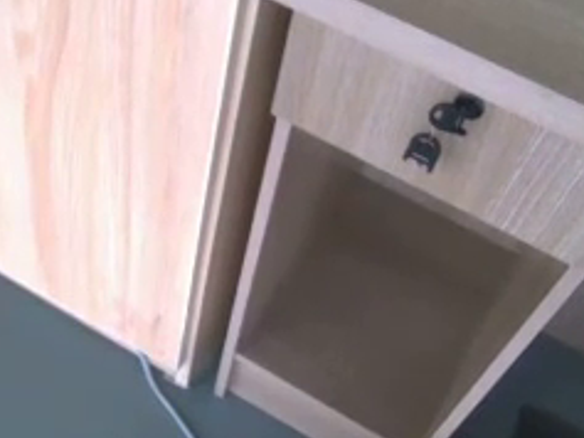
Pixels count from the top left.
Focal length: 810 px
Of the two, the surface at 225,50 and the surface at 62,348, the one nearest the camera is the surface at 225,50.
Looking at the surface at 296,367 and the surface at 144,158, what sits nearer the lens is the surface at 144,158.
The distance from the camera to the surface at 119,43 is 70.4cm.
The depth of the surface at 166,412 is 112.5cm.
